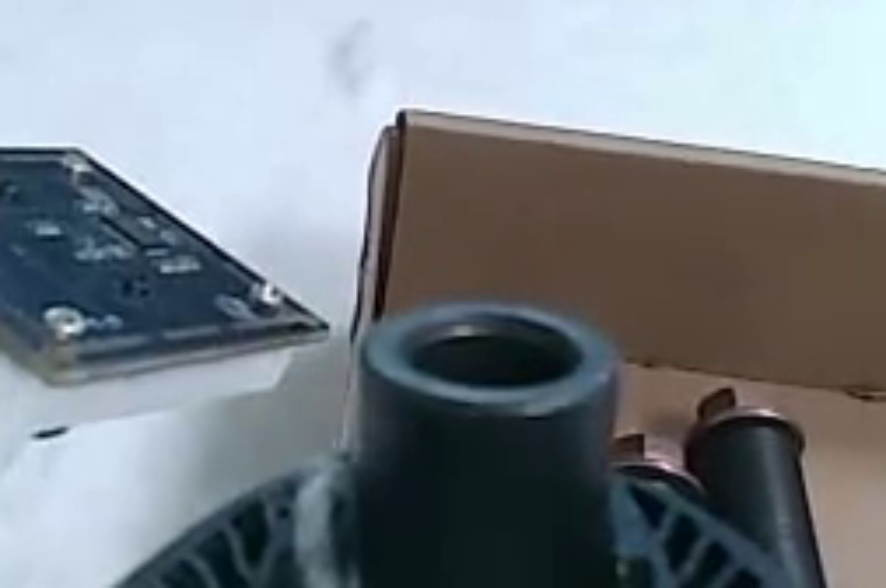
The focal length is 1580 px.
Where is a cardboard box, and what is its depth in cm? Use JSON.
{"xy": [779, 236], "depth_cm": 28.3}
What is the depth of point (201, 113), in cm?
34.4
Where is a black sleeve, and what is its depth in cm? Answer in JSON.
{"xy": [481, 533], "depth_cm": 11.3}
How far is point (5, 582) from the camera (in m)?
0.249
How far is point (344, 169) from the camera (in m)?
0.338
